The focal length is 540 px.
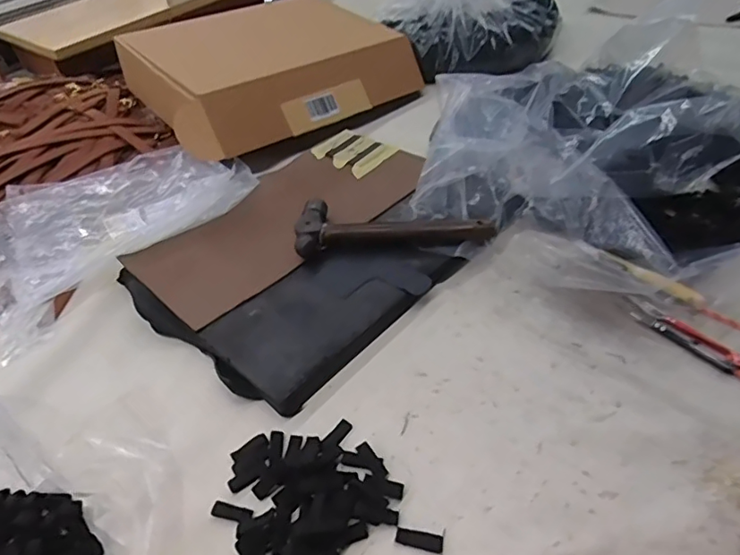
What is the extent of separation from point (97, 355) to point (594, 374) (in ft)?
1.43

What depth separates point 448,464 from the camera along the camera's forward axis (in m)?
0.38

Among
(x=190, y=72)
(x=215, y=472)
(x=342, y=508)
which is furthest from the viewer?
(x=190, y=72)

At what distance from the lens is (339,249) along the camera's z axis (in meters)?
0.54

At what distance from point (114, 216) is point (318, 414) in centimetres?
39.3

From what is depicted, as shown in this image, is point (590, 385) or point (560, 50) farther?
point (560, 50)

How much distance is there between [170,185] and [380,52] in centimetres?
38.4

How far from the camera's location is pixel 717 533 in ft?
1.08

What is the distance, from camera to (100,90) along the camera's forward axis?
33.56 inches

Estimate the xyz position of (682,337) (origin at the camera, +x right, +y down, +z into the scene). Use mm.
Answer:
(259, 49, 452)

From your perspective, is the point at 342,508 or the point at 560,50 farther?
the point at 560,50

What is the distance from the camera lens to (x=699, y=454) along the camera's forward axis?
37.1cm

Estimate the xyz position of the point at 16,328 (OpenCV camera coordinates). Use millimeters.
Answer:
(-351, 50, 527)

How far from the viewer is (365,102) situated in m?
0.82

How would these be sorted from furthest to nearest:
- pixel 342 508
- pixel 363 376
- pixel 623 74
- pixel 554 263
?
pixel 623 74 → pixel 554 263 → pixel 363 376 → pixel 342 508

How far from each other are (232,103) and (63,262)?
28.2cm

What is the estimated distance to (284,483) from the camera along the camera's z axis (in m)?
0.38

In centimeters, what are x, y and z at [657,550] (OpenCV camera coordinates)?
(17.3, 16.4, 32.7)

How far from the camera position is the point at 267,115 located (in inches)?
28.24

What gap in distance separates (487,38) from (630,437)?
0.69m

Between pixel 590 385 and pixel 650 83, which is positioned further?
pixel 650 83

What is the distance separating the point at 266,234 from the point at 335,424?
0.876 ft

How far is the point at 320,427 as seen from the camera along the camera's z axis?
1.347ft
